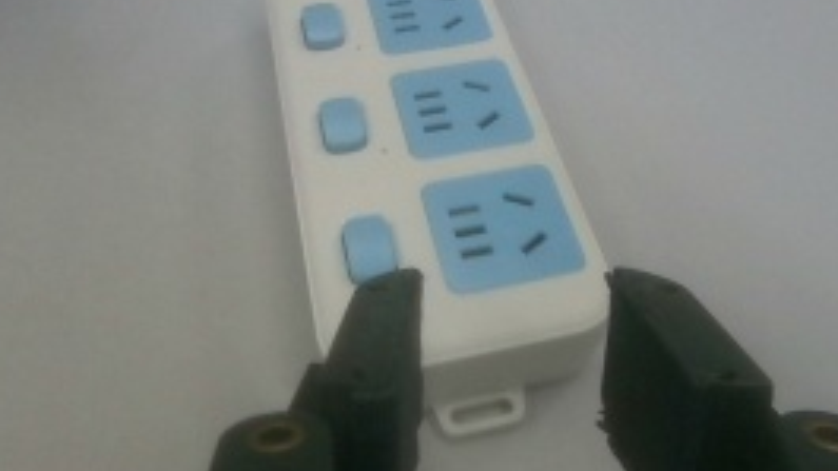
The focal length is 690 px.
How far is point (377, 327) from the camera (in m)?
0.09
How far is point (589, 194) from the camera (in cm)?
21.5
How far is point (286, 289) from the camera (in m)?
0.19
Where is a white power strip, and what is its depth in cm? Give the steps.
Position in the image: (428, 175)
Edges: (298, 200), (558, 159)
Apparent span = √((558 - 298)² + (200 - 159)²) = 263 px
True span ≈ 6.8 cm
Depth = focal length × true span / apparent span = 690 × 6.8 / 263 = 17.8 cm
